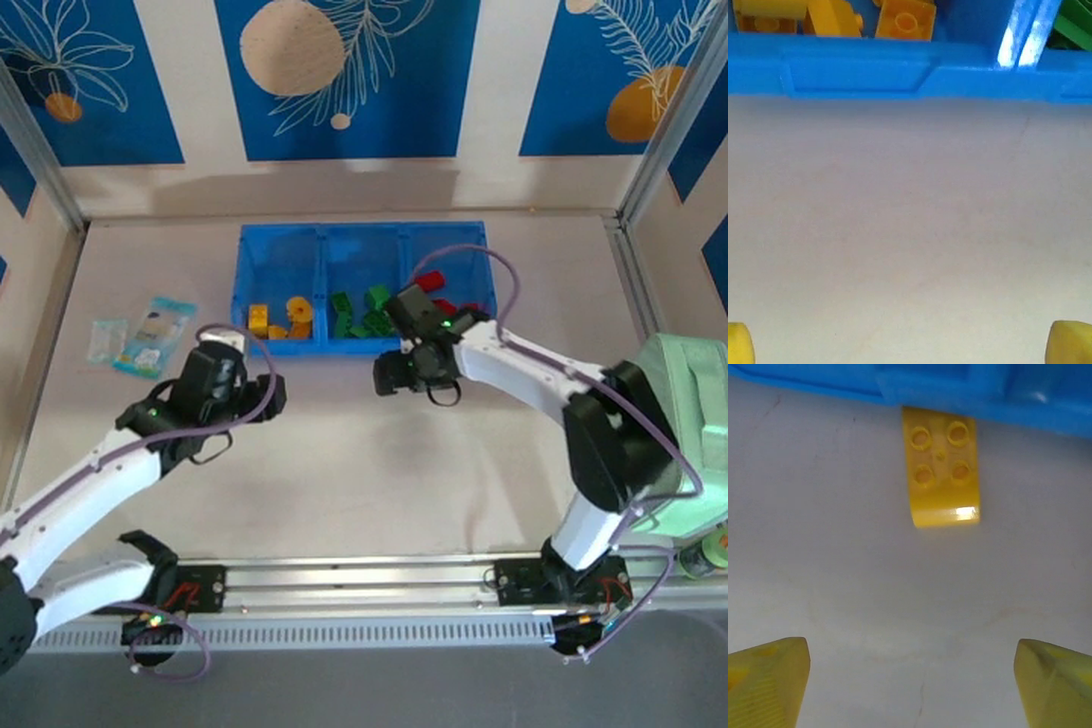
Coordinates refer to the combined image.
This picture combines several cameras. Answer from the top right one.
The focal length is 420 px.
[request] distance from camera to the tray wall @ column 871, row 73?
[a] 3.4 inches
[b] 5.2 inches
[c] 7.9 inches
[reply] c
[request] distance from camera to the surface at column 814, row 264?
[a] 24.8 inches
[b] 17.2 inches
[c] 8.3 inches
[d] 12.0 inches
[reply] c
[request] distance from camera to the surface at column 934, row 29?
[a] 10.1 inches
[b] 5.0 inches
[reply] a
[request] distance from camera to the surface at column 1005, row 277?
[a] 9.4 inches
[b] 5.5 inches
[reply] a
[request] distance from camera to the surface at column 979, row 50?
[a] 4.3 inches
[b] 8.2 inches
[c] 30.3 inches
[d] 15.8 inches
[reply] b
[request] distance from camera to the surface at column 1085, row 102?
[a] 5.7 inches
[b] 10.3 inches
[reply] b
